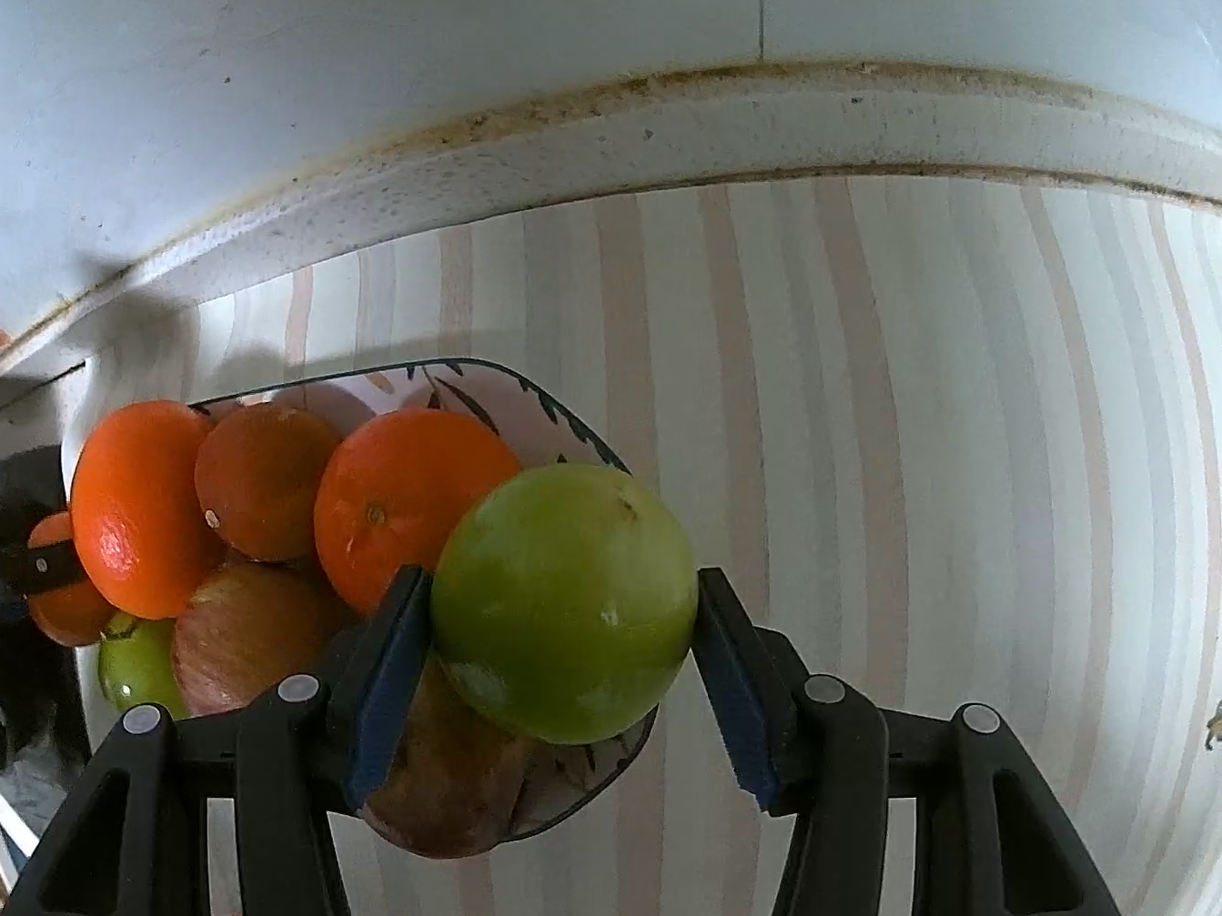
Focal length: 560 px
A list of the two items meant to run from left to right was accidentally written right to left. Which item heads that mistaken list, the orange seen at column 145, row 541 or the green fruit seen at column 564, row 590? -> the green fruit
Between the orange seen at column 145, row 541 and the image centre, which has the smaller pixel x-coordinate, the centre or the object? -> the object
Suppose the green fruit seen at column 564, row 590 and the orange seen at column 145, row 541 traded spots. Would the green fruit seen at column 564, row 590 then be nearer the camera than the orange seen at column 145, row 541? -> no
